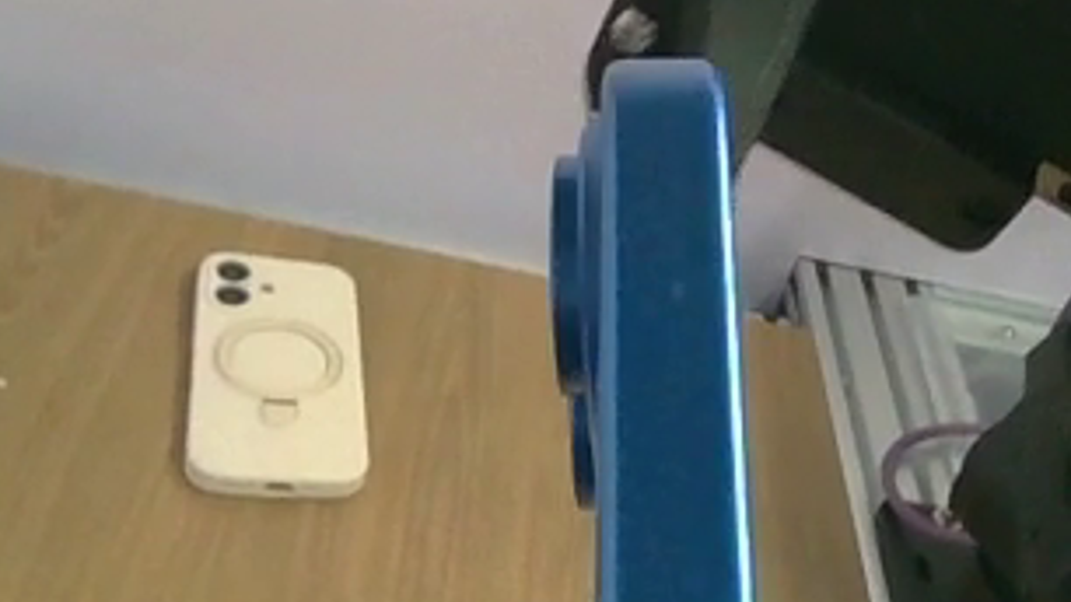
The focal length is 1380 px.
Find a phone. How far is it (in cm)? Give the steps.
Location: (278, 390)
Endpoints: (189, 372), (360, 379)
Size in the image = sqrt((360 - 189)**2 + (379 - 372)**2) = 171 px
Actual size ~ 7.5 cm
Depth = focal length * actual size / size in the image = 1380 * 7.5 / 171 = 60.5 cm
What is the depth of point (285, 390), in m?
0.61
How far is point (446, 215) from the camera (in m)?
0.81
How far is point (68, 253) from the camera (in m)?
0.66
